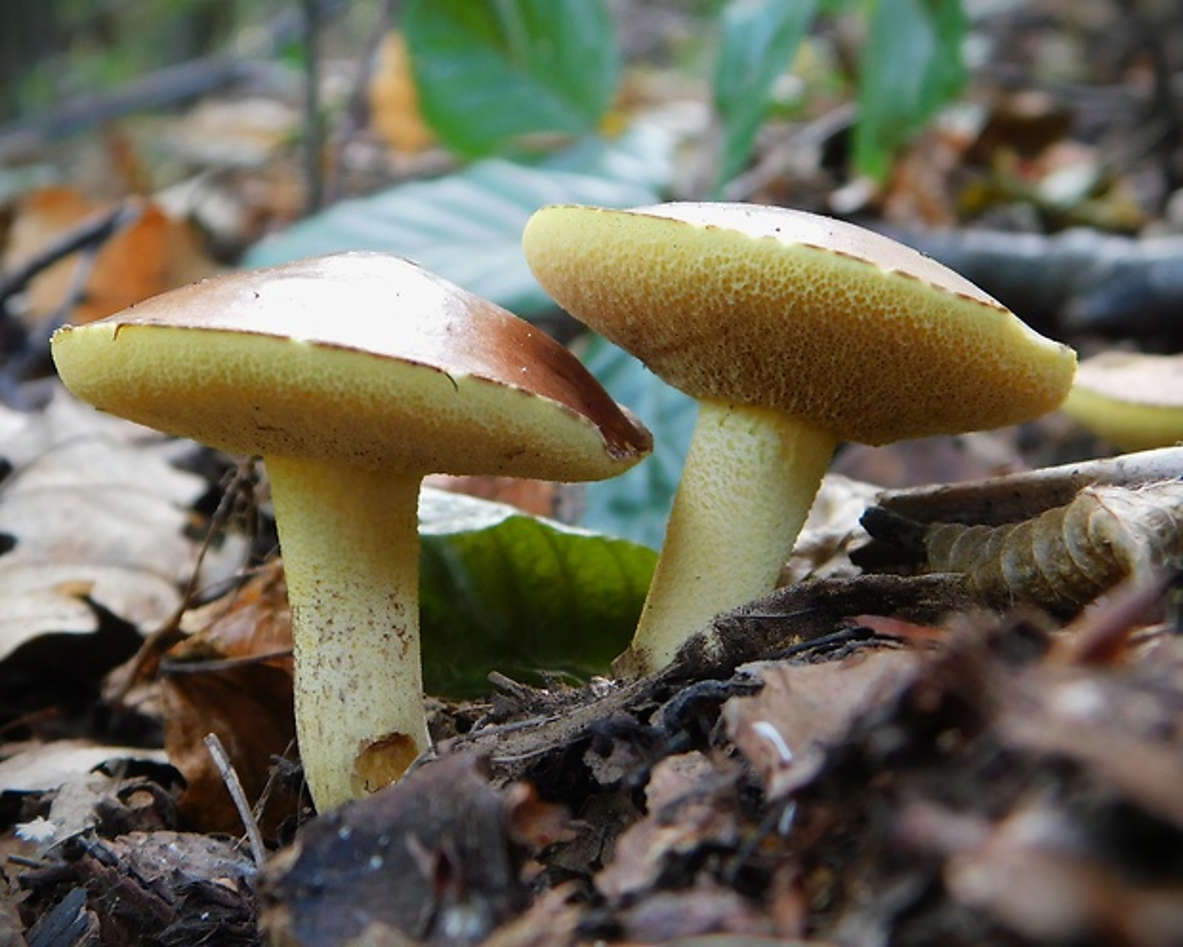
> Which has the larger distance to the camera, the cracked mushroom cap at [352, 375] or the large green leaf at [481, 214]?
the large green leaf
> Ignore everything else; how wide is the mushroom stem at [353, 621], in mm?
15 mm
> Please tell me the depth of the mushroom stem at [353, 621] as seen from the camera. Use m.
0.205 m
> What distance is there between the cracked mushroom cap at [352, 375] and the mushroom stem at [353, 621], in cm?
4.2 cm
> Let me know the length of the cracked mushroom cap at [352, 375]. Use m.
0.064 m
